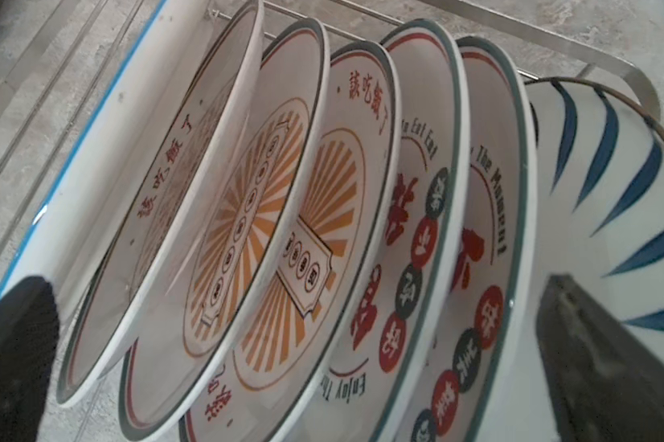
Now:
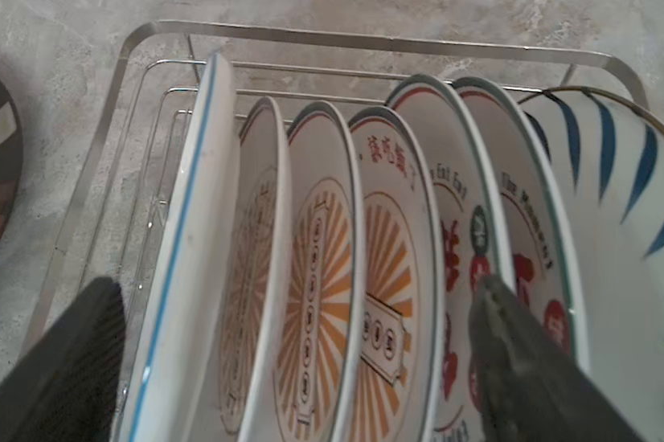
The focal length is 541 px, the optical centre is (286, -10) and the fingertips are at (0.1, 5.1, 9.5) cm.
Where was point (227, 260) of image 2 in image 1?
[162, 138]
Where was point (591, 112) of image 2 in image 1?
[597, 113]
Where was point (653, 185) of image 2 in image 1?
[642, 204]
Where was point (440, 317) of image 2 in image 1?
[367, 265]
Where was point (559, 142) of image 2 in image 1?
[552, 133]
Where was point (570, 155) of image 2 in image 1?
[559, 149]
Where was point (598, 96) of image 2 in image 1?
[611, 98]
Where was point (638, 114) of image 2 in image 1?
[650, 126]
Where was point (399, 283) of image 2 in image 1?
[339, 221]
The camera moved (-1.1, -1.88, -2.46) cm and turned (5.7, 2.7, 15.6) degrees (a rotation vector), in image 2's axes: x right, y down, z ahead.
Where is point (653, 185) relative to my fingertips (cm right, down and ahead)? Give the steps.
Match in image 1: (642, 204)
Lens distortion: small
Without the rotation = (642, 204) rotated by (-5.7, -2.7, -15.6) degrees = (670, 157)
Disparity in y = 157 − 185 = -28 px
Pixels from centre = 157 − (-10) = 167 px
Depth = (focal length × move down − pixels from centre × move ahead) / disparity = (541 × (-1.88) − 167 × (-2.46)) / (-28) = (-1017.08 − (-410.82)) / (-28) = -606.26 / (-28) = 21.7 cm
Right of the camera ≈ 14.7 cm
Down from the camera ≈ 7.3 cm
Offset = (right, down, depth) − fingertips = (14.7, 7.3, 21.7) − (0.1, 5.1, 9.5) = (14.6, 2.2, 12.2) cm
If I closed now, would that point be between the fingertips? no
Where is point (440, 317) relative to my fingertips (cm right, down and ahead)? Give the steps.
Match in image 1: (367, 265)
Lens distortion: small, but non-square pixels can throw off triangulation
Estimated depth ≈ 17.3 cm
Right of the camera ≈ 4.9 cm
Down from the camera ≈ 9.7 cm
Offset = (right, down, depth) − fingertips = (4.9, 9.7, 17.3) − (0.1, 5.1, 9.5) = (4.8, 4.6, 7.8) cm
If I closed now, would that point be between the fingertips? no
